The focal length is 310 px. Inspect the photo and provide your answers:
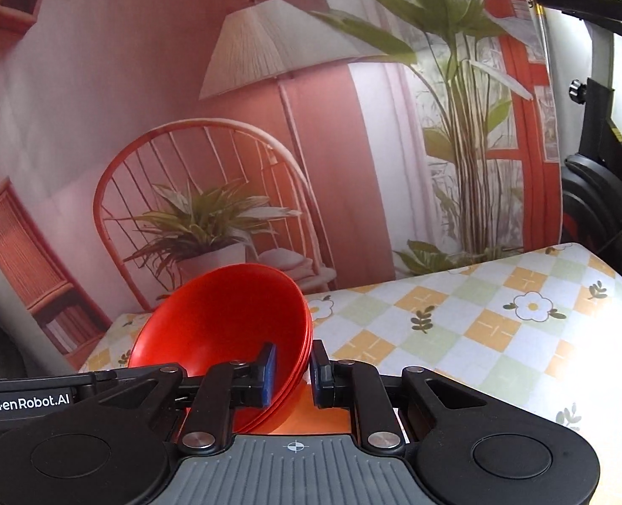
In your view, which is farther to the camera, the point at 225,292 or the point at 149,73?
the point at 149,73

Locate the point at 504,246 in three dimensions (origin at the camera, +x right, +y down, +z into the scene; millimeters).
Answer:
(398, -18, 561)

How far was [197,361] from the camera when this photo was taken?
181 mm

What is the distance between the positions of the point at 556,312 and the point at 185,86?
60.5 cm

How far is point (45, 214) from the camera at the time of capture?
0.47 metres

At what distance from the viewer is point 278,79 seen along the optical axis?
0.42 metres

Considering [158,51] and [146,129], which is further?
[146,129]

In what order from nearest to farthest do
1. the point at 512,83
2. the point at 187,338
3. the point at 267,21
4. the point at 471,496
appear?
the point at 471,496
the point at 187,338
the point at 267,21
the point at 512,83

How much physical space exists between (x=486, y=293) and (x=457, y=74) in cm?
35.2

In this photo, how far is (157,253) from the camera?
22.37 inches

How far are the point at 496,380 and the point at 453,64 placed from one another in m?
0.47

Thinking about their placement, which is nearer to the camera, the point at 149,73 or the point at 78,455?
the point at 78,455

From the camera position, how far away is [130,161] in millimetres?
454

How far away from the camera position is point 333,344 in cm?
39.1

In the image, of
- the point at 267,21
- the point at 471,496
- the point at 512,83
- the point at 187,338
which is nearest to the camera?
the point at 471,496

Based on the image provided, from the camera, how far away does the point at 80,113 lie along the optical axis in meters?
0.39

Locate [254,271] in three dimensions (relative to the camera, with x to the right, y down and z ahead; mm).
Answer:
(-32, 11, 176)

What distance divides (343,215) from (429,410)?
503 millimetres

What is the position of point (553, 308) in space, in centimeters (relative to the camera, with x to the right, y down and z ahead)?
(31.5, 6.5, 31.1)

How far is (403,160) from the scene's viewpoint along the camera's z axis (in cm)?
50.3

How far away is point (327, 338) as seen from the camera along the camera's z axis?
402mm

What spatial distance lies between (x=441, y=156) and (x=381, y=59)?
0.19m

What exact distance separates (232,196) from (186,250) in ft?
0.48
